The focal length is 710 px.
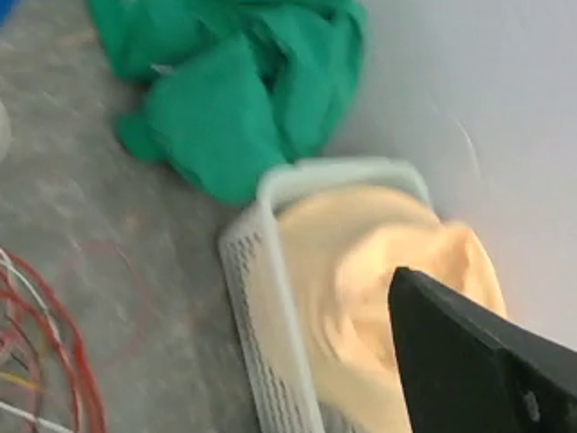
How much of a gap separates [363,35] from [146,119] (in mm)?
215

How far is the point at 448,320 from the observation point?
12.1cm

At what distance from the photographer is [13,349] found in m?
0.496

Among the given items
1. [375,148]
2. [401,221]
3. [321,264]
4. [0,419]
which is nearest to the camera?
[0,419]

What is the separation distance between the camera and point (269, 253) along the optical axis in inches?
22.76

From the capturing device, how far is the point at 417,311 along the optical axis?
138 millimetres

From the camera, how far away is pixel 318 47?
62.6 cm

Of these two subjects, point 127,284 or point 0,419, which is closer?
point 0,419

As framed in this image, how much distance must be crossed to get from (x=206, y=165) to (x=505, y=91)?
0.318 metres

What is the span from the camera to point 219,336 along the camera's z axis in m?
0.650

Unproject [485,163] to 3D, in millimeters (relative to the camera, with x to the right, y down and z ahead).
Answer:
(196, -54, 740)

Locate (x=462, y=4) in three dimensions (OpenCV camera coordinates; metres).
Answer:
(0.172, -0.212, 0.730)

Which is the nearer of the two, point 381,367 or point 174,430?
point 174,430

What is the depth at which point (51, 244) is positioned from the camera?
0.541 metres

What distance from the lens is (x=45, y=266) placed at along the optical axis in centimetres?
53.4

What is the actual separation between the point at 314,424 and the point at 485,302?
0.749ft

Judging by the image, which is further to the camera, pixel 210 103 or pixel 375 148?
pixel 375 148

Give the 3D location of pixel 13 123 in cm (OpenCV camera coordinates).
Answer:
(-21.9, -7.4, 54.0)

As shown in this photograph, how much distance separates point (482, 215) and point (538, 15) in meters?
0.200

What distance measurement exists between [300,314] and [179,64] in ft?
0.811

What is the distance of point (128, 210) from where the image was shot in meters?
0.607

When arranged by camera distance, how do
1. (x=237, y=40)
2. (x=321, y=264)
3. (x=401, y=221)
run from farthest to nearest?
(x=401, y=221), (x=321, y=264), (x=237, y=40)
